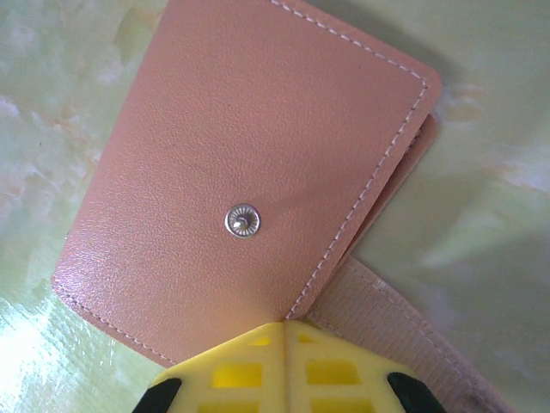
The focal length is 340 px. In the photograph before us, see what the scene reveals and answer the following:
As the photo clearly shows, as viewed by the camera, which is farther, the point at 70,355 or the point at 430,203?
the point at 70,355

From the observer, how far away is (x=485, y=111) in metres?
0.080

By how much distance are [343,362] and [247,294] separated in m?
0.031

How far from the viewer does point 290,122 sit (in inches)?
3.24

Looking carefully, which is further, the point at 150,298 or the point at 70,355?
the point at 70,355

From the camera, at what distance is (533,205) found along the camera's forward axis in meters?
0.076

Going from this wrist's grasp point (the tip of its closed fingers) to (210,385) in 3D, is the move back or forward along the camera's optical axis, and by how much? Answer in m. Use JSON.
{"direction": "back", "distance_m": 0.029}

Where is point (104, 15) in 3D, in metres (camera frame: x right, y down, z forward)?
(-0.066, -0.073, 0.127)

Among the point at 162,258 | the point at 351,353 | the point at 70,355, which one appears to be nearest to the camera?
the point at 351,353

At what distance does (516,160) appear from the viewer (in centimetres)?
7.8

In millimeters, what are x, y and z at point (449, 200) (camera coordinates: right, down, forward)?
(43, -2, 83)

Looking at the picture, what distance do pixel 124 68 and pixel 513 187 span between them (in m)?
0.130

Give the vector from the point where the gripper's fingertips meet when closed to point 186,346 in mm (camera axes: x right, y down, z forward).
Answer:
(-28, 4, 4)

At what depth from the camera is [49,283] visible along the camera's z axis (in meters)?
0.141

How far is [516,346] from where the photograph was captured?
0.078 meters

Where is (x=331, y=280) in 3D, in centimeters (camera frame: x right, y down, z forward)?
(1.5, 2.0, 9.2)

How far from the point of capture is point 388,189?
8.6cm

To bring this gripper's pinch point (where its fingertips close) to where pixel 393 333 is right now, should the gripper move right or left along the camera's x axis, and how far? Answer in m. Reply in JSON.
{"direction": "right", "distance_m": 0.029}

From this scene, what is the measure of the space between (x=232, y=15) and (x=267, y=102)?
0.076ft

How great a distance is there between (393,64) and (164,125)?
0.194 ft

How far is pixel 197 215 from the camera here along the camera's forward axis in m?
0.090

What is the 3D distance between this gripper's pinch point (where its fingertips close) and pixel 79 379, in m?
0.098

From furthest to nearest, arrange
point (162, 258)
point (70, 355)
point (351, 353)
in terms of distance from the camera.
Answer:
point (70, 355), point (162, 258), point (351, 353)

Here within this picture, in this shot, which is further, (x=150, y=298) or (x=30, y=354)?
(x=30, y=354)

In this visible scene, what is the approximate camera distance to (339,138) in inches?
3.19
